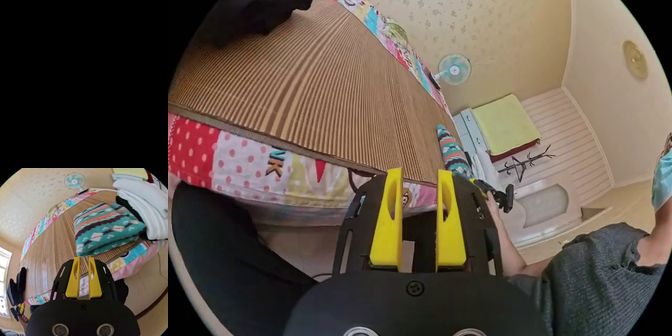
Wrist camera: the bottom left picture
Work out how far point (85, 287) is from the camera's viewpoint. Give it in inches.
10.1 in, roughly.
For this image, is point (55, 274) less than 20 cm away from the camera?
No.
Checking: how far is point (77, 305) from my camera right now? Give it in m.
I'd estimate 0.040 m.
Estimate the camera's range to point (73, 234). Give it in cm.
Point (73, 234) sits about 51.6 cm away.
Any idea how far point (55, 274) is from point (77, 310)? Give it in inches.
Estimated: 17.2 in.
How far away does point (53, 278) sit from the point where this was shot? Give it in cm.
39.7 cm.
